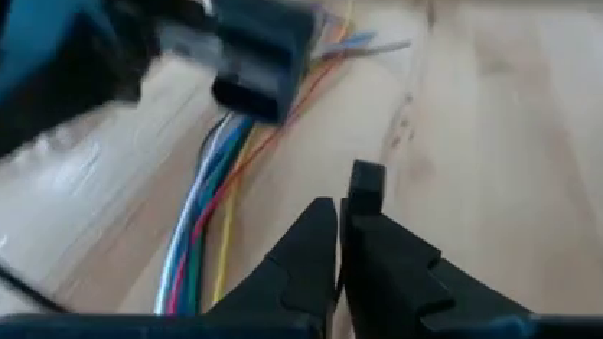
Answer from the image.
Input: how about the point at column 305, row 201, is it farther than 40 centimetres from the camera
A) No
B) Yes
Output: A
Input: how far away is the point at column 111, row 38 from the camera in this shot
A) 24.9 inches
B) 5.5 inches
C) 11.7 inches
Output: B
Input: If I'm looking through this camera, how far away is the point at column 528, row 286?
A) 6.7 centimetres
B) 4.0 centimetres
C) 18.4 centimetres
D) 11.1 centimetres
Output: C
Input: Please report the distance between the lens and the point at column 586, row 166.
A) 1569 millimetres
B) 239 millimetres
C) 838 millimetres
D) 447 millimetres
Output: B
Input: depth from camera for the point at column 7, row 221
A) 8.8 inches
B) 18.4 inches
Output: A
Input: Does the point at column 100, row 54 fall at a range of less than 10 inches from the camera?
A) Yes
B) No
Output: A
